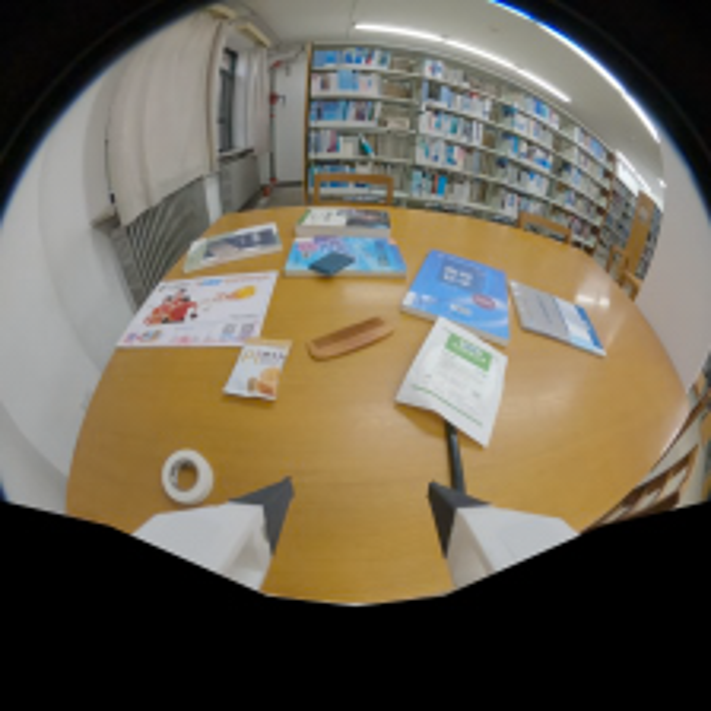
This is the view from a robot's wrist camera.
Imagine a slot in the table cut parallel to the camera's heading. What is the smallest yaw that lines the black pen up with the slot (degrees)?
1
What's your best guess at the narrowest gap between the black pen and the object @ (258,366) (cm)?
21.3
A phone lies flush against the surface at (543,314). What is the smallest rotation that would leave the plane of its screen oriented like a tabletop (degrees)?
0
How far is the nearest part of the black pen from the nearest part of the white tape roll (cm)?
26.4
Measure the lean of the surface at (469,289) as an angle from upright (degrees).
90
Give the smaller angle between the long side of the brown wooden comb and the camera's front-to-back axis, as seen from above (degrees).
57
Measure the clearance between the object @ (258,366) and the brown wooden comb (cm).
2.9
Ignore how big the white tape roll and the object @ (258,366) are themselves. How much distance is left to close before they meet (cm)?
9.5
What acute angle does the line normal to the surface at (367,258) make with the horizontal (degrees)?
89
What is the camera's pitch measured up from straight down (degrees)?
44
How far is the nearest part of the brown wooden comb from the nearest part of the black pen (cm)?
16.0
